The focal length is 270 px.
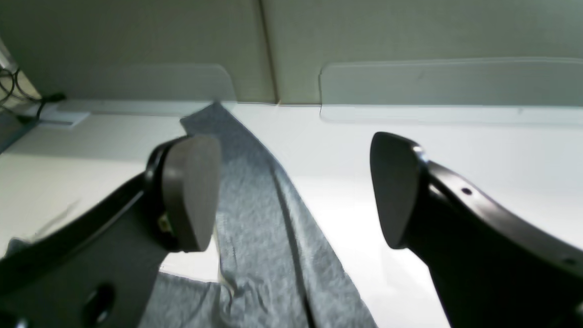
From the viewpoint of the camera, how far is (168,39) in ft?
2.043

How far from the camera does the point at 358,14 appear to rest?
1.663 feet

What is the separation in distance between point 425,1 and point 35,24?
0.893 metres

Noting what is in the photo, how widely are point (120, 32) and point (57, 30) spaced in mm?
177

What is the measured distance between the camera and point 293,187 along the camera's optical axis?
0.483m

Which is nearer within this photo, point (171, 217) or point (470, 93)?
point (171, 217)

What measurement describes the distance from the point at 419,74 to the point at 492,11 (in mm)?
152

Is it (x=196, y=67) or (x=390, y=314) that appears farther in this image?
(x=196, y=67)

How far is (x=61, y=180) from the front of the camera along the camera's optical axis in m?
0.567

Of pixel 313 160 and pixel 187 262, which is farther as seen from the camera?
pixel 313 160

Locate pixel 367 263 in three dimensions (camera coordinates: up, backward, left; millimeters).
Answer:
(-136, -377, -104)

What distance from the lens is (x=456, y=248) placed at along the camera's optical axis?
68mm

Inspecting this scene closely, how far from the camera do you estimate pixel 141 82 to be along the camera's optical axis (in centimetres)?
72.2

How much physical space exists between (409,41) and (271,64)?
11.46 inches

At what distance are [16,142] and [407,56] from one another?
942 mm

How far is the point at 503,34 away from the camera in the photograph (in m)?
0.488

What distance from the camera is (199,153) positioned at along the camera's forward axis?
0.292 feet

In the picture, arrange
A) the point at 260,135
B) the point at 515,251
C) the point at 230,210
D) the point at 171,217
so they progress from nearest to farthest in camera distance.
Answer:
the point at 515,251 → the point at 171,217 → the point at 230,210 → the point at 260,135

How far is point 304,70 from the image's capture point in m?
0.605

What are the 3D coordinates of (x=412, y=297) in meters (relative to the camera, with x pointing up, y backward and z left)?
(-0.165, -0.341, -0.150)

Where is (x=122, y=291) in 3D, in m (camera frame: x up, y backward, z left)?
(-0.031, -0.067, 0.041)

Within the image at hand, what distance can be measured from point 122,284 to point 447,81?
648 mm

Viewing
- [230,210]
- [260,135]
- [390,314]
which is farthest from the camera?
[260,135]
